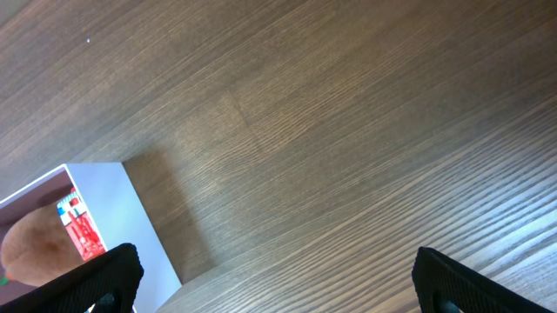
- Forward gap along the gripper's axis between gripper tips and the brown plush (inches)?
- ~6.7 inches
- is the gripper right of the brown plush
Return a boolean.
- true
